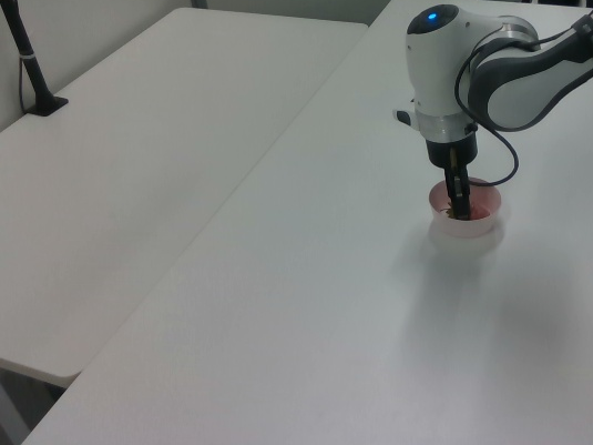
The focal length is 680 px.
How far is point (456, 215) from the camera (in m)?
1.027
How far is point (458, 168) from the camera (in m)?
0.989
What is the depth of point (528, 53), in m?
0.812
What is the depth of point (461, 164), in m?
0.986
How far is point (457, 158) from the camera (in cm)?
97.8
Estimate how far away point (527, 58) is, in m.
0.802
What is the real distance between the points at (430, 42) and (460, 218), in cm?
31.3
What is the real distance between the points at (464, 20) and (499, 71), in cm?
10.3
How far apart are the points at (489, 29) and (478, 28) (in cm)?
1.5
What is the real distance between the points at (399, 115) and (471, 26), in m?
0.192
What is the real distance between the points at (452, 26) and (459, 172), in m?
0.233
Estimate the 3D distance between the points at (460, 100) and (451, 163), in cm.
10.8
